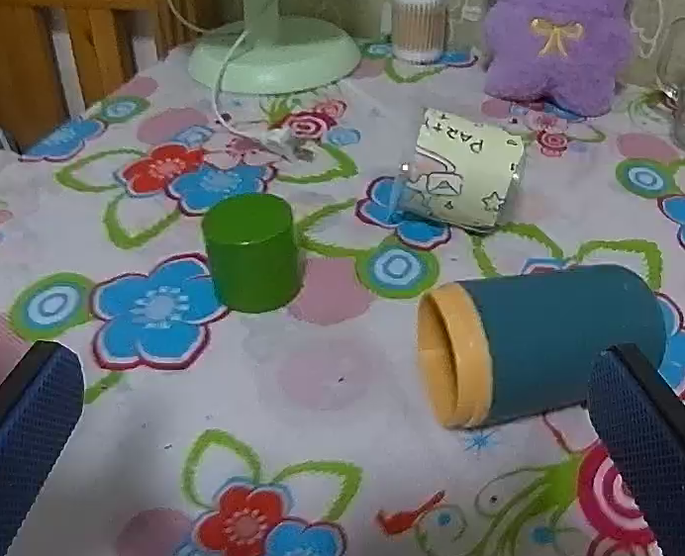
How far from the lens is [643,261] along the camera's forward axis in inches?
14.12

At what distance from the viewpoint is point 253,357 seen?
0.311m

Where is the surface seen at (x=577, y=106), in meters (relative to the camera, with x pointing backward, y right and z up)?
(-0.496, 0.210, 0.146)

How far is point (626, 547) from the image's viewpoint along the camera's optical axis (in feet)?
0.731

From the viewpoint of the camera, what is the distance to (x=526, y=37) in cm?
47.8

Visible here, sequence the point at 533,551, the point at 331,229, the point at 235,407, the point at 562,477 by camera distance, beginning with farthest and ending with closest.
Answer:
1. the point at 331,229
2. the point at 235,407
3. the point at 562,477
4. the point at 533,551

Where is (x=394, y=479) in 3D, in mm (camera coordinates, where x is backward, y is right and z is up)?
(-258, 23, -89)

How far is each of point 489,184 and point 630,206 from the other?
0.131m

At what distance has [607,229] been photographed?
0.383 m

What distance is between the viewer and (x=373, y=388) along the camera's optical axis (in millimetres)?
296

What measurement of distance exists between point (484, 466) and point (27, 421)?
21.5 centimetres

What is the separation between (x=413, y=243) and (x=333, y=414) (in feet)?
0.444

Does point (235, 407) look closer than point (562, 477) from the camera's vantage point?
No

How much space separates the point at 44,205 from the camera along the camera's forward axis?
0.409 metres

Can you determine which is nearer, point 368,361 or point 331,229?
point 368,361

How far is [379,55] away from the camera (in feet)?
1.982

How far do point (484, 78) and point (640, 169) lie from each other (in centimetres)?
19.4

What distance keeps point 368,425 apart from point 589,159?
0.973ft

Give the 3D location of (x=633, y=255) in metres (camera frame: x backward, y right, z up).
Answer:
(-0.362, 0.186, 0.009)

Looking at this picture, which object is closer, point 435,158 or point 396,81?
point 435,158

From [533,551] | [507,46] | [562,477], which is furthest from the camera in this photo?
[507,46]

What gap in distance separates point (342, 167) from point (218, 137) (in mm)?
112

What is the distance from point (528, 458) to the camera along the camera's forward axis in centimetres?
26.3
